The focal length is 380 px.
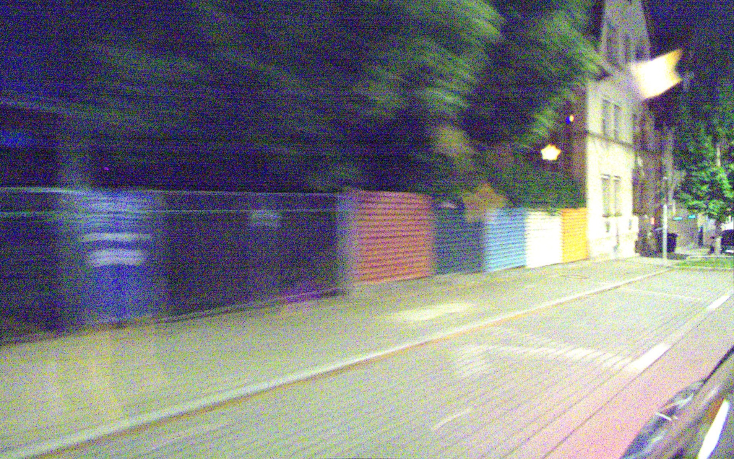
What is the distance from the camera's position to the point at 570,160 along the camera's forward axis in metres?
14.5

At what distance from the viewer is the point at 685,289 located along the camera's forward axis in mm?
8951

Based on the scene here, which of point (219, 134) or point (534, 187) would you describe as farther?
point (534, 187)

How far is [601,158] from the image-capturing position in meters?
14.7

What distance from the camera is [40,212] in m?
4.25

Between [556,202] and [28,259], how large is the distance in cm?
1336

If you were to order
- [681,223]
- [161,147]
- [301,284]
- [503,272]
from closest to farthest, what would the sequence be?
[161,147]
[301,284]
[503,272]
[681,223]

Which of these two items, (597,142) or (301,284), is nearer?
(301,284)

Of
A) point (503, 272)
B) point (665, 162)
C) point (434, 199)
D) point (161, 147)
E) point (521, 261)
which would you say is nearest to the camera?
point (161, 147)

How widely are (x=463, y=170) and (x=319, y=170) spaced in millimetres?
4094

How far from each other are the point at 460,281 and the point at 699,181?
1315cm

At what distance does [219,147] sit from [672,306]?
28.6 ft

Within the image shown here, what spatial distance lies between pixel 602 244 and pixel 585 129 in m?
4.33

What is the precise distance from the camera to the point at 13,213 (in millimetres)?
4124

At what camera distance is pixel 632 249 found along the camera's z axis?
17.0 metres

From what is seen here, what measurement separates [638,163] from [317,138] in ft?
58.5

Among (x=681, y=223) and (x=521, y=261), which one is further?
(x=681, y=223)

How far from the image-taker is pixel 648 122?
62.0ft

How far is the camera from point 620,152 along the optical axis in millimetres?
15996

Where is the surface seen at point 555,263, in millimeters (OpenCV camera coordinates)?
(6272, 1197, 12291)

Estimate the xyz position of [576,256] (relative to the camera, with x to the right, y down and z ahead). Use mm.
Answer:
(7574, 1081, 13389)

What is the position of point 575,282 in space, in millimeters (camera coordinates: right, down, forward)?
(5293, 1363, 9413)

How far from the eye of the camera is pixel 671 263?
14.0m
